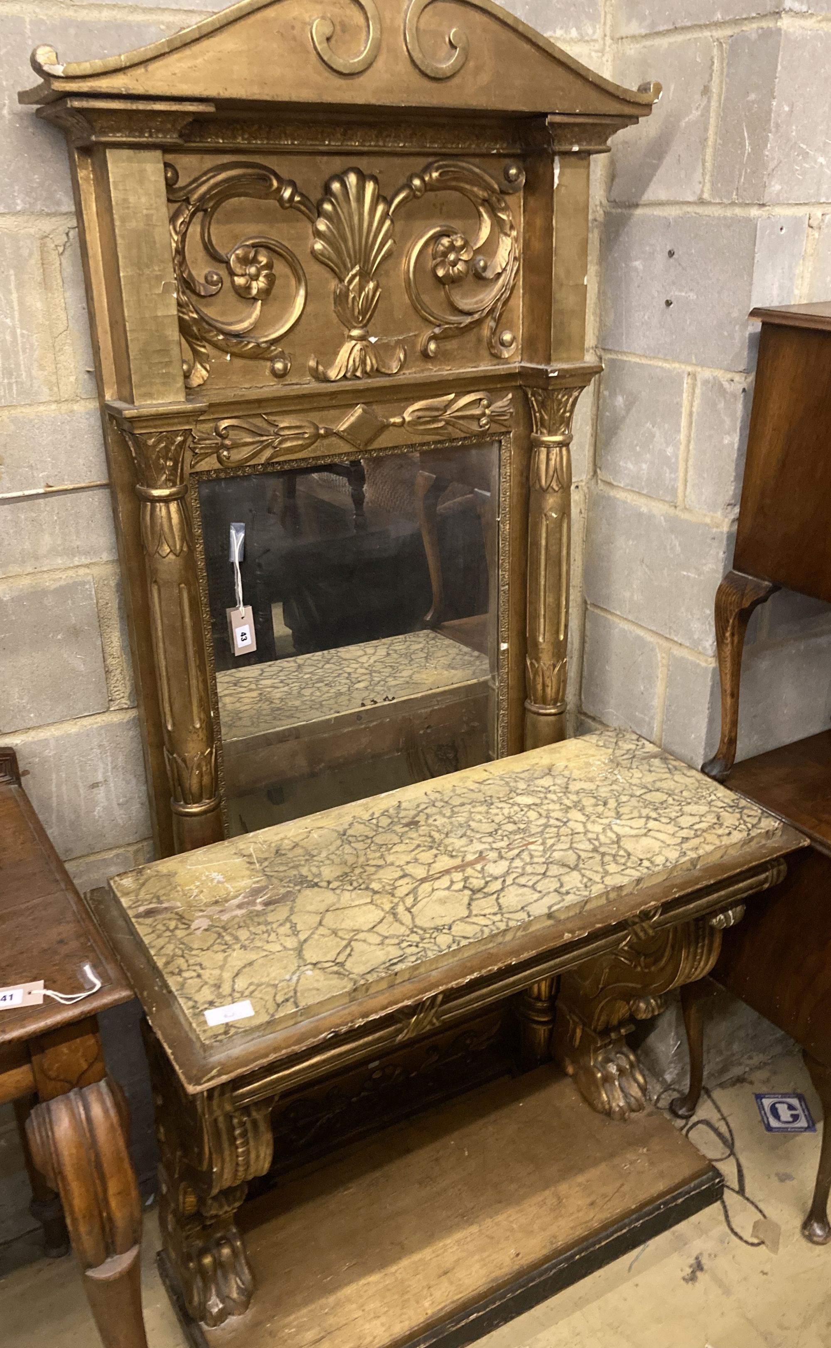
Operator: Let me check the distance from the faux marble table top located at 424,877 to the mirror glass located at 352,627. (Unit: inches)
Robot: 18.2 inches
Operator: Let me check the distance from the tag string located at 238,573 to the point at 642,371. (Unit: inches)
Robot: 32.0 inches
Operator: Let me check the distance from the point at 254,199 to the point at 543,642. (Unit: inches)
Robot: 36.1 inches
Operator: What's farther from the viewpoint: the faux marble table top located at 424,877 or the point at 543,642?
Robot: the point at 543,642
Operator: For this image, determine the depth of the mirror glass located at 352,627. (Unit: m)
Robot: 2.558 meters
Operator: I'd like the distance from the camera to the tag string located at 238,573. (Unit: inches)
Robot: 95.4 inches
